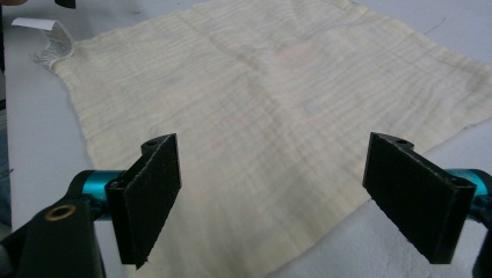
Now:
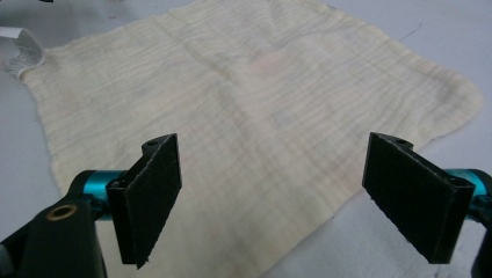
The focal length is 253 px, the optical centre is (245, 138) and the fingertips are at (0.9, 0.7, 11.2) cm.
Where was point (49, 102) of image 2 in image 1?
[80, 91]
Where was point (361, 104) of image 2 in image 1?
[390, 94]
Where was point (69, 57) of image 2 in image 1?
[97, 49]
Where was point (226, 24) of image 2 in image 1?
[250, 19]
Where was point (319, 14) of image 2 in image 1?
[341, 9]
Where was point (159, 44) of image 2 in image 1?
[184, 37]
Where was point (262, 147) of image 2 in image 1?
[295, 133]
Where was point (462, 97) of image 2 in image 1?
out of view
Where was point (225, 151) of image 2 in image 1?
[259, 136]
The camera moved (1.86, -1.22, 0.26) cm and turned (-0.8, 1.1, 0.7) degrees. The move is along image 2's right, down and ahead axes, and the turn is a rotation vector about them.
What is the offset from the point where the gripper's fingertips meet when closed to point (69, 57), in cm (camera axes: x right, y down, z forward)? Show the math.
Same point in image 1: (97, 49)
Lens distortion: small
With the camera's turn undone = (97, 49) rotated by (0.8, -1.1, -0.7) degrees = (89, 46)
Shift in x = 89 − 69 = 20 px
Pixels from centre = 89 − 245 = -156 px
Depth = (focal length × move right − pixels from centre × move ahead) ÷ shift = (253 × 1.86 − (-156) × 0.26) ÷ 20 = (470.58 − (-40.56)) ÷ 20 = 511.14 ÷ 20 = 25.6 cm
Right of the camera ≈ -18.1 cm
Down from the camera ≈ -8.3 cm
From the fingertips = (right, down, depth) − fingertips = (-18.1, -8.3, 25.6) − (0.9, 0.7, 11.2) = (-19.0, -9.0, 14.4) cm
Between the fingers? no
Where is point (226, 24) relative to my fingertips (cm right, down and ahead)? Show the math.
Same point in image 1: (250, 19)
Lens distortion: small
With the camera's turn undone = (250, 19) rotated by (0.8, -1.1, -0.7) degrees = (244, 15)
Shift in x = 244 − 226 = 18 px
Pixels from centre = 244 − 245 = -1 px
Depth = (focal length × move right − pixels from centre × move ahead) ÷ shift = (253 × 1.86 − (-1) × 0.26) ÷ 18 = (470.58 − (-0.26)) ÷ 18 = 470.84 ÷ 18 = 26.2 cm
Right of the camera = (x − centre x) × depth ÷ focal length = (226 − 245) × 26.2 ÷ 253 = -2.0 cm
Down from the camera = (y − centre y) × depth ÷ focal length = (24 − 138) × 26.2 ÷ 253 = -11.8 cm
From the fingertips = (right, down, depth) − fingertips = (-2.0, -11.8, 26.2) − (0.9, 0.7, 11.2) = (-2.9, -12.5, 15.0) cm
Between the fingers? no
